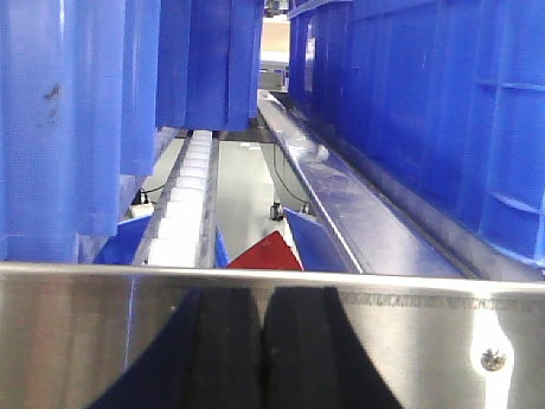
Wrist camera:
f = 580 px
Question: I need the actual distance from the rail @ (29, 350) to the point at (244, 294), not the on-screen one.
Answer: Around 4.9 inches.

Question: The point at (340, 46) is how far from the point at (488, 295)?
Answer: About 18.4 inches apart.

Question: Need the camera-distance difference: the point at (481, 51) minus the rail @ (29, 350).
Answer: 4.5 inches farther.

